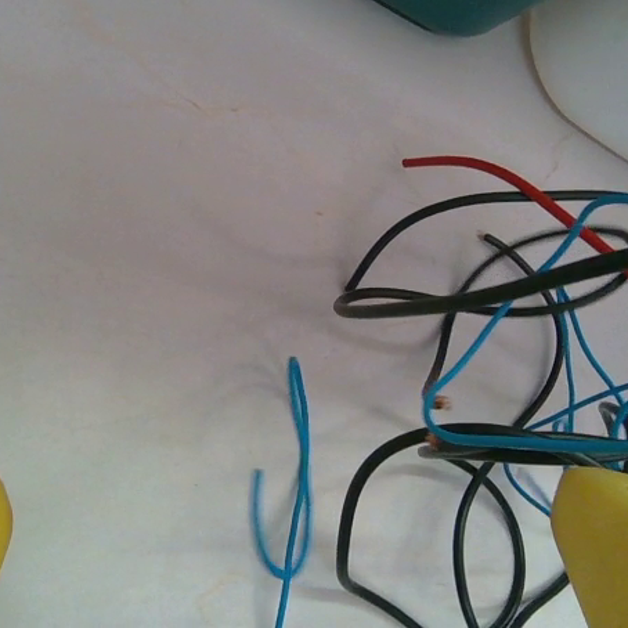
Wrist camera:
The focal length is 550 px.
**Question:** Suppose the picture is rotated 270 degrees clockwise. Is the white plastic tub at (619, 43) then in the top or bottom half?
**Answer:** top

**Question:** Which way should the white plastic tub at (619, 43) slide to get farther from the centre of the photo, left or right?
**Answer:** right

